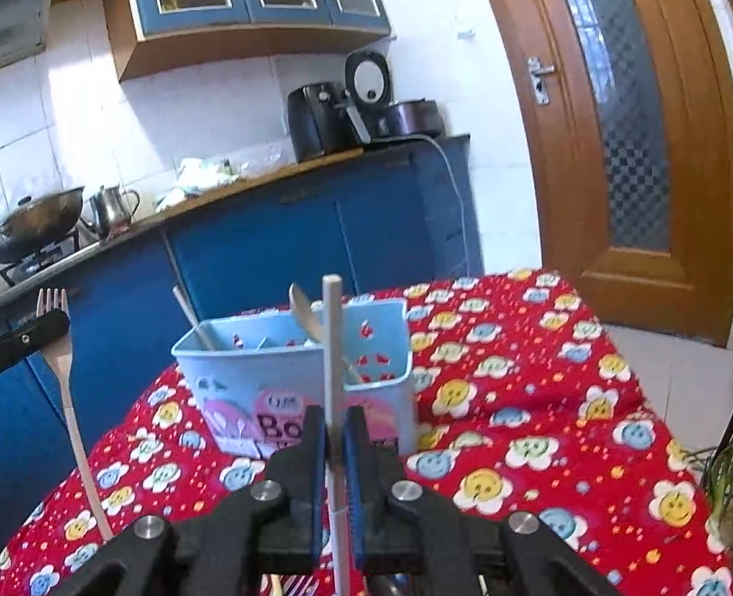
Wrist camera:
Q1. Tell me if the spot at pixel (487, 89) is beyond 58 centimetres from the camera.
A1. yep

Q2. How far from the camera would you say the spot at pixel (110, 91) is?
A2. The camera is 92.8 centimetres from the spot at pixel (110, 91).

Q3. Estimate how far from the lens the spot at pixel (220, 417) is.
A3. The spot at pixel (220, 417) sits about 29.4 centimetres away.

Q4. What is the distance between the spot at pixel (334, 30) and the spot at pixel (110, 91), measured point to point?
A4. approx 85.1 centimetres

